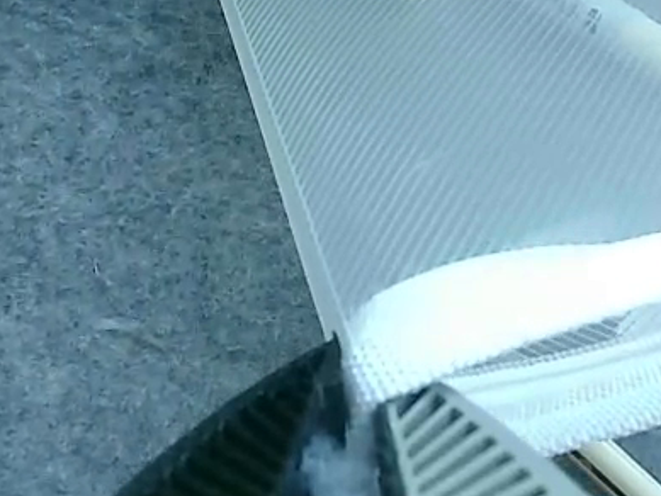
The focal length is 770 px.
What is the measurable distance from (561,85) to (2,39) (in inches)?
7.08

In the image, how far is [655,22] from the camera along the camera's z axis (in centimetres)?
20.4

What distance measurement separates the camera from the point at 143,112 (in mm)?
257

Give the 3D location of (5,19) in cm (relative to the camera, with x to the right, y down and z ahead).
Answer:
(-10.6, -7.5, 25.9)

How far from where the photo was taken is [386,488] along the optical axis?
0.10 meters

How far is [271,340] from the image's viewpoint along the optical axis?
0.836 ft

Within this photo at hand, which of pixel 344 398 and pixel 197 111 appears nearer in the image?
pixel 344 398

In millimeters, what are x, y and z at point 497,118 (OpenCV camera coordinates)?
(44, -35, 203)

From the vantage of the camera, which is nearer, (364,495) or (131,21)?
(364,495)

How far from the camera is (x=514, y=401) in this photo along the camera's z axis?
0.438 ft

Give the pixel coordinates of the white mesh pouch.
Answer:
(507, 135)

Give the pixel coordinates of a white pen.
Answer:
(576, 9)

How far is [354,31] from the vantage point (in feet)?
0.73

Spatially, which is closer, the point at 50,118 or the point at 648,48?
the point at 648,48

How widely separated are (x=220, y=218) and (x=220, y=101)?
0.04m

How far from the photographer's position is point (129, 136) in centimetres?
25.7

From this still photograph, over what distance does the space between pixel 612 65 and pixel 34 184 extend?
0.600ft

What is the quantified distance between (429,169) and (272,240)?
0.08 m

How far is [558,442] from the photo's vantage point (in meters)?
0.14
